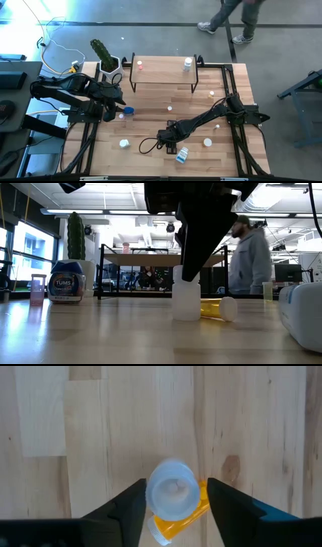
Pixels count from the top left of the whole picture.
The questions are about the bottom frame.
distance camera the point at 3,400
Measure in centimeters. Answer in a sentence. The estimated depth of the point at 3,400 from the camera is 14.8 centimeters.
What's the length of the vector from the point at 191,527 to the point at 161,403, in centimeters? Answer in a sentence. The vector from the point at 191,527 to the point at 161,403 has a length of 11.8 centimeters.
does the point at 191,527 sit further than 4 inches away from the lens Yes.
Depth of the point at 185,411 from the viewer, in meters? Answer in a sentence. The distance between the lens and the point at 185,411 is 0.144 meters.
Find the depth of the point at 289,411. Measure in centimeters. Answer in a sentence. The distance between the lens and the point at 289,411 is 14.1 centimeters.
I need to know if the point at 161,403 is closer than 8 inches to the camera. Yes.
